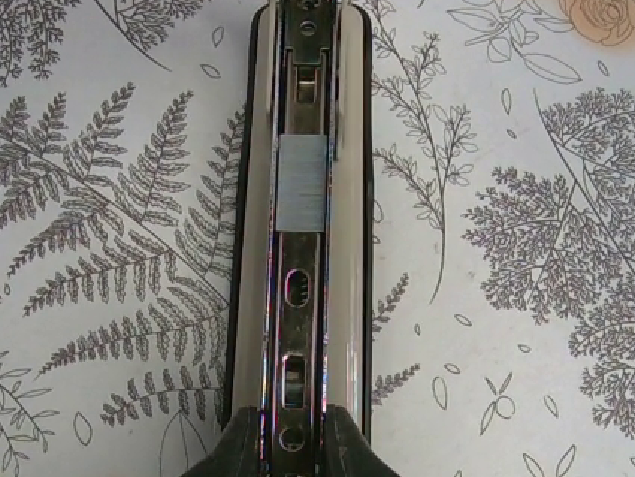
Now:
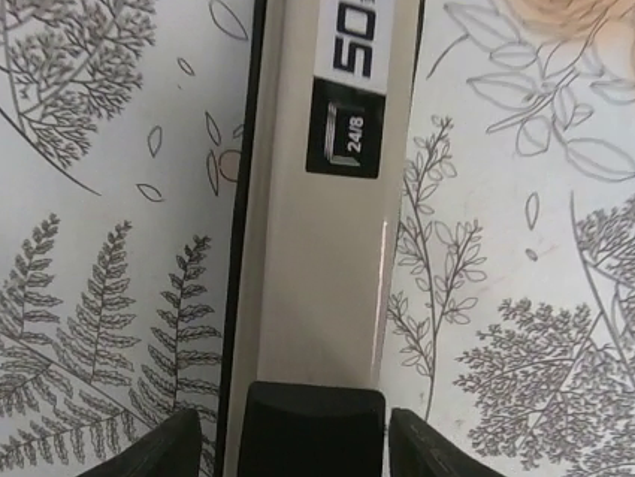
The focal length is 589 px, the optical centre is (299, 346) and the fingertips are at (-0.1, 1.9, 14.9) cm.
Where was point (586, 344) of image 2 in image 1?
[568, 208]
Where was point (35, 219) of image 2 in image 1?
[115, 85]
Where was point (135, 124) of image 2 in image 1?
[203, 24]
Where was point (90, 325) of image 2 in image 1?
[148, 171]
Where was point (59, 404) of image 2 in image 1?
[109, 241]
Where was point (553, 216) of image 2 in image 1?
[523, 105]
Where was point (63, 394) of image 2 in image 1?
[114, 232]
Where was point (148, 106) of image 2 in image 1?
[215, 13]
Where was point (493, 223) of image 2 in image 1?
[478, 108]
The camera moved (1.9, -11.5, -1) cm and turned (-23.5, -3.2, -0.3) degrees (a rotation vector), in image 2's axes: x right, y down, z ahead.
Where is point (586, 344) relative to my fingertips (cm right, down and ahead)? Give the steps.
In image 1: (568, 208)
Lens distortion: small
Without the rotation = (568, 208) rotated by (23.5, 3.2, 0.3) degrees = (675, -101)
Parallax in y = -101 − 344 = -445 px
Pixels from centre = -101 − 346 = -447 px
Depth = (focal length × move down − pixels from centre × move ahead) ÷ parallax = (589 × (-11.5) − (-447) × (-1)) ÷ (-445) = (-6773.5 − 447) ÷ (-445) = -7220.5 ÷ (-445) = 16.2 cm
Right of the camera = (x − centre x) × depth ÷ focal length = (586 − 299) × 16.2 ÷ 589 = 7.9 cm
Down from the camera = (y − centre y) × depth ÷ focal length = (344 − 346) × 16.2 ÷ 589 = -0.1 cm
From the fingertips = (right, down, depth) − fingertips = (7.9, -0.1, 16.2) − (-0.1, 1.9, 14.9) = (8.0, -2.0, 1.3) cm
Between the fingers? no
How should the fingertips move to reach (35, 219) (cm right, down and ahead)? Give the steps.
In image 1: (115, 85)
Lens distortion: small
Without the rotation = (115, 85) rotated by (23.5, 3.2, 0.3) degrees = (97, -285)
Parallax in y = -285 − 219 = -504 px
Pixels from centre = -285 − 346 = -631 px
Depth = (focal length × move down − pixels from centre × move ahead) ÷ parallax = (589 × (-11.5) − (-631) × (-1)) ÷ (-504) = (-6773.5 − 631) ÷ (-504) = -7404.5 ÷ (-504) = 14.7 cm
Right of the camera = (x − centre x) × depth ÷ focal length = (35 − 299) × 14.7 ÷ 589 = -6.6 cm
Down from the camera = (y − centre y) × depth ÷ focal length = (219 − 346) × 14.7 ÷ 589 = -3.2 cm
From the fingertips = (right, down, depth) − fingertips = (-6.6, -3.2, 14.7) − (-0.1, 1.9, 14.9) = (-6.5, -5.1, -0.2) cm
Between the fingers? no
